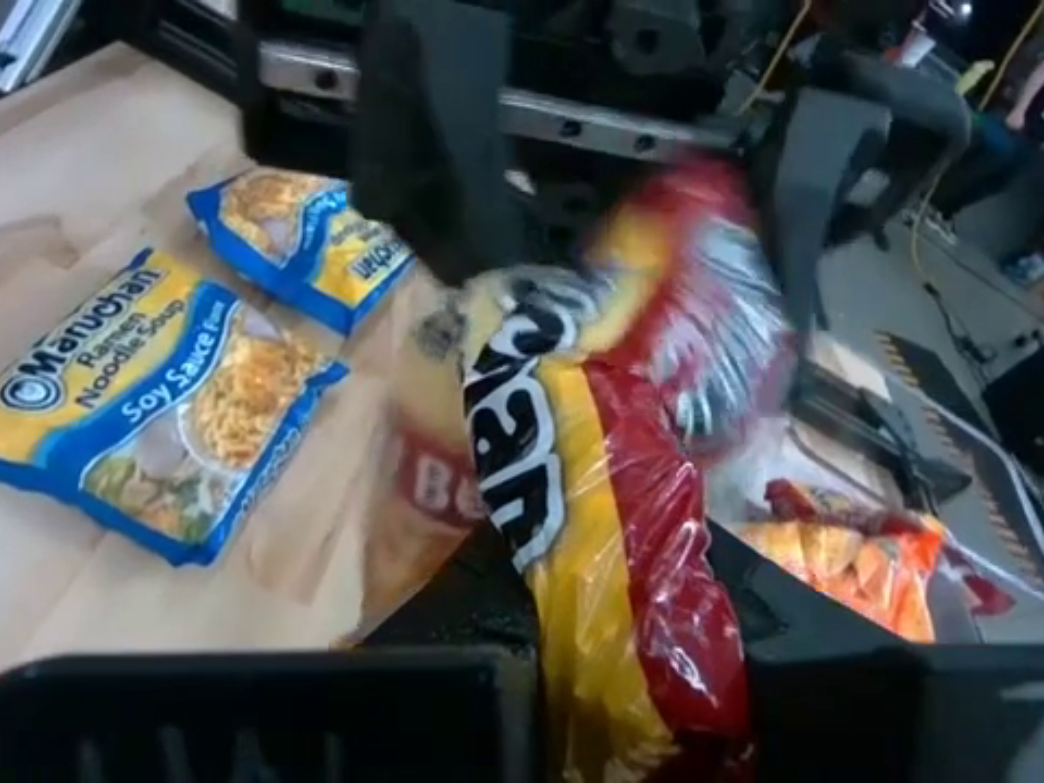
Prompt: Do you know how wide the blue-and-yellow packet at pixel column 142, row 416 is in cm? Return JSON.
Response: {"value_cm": 11.1}

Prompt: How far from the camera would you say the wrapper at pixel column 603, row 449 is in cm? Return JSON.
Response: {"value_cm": 7.9}

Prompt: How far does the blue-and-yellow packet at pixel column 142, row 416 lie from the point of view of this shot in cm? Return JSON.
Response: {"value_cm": 28.8}

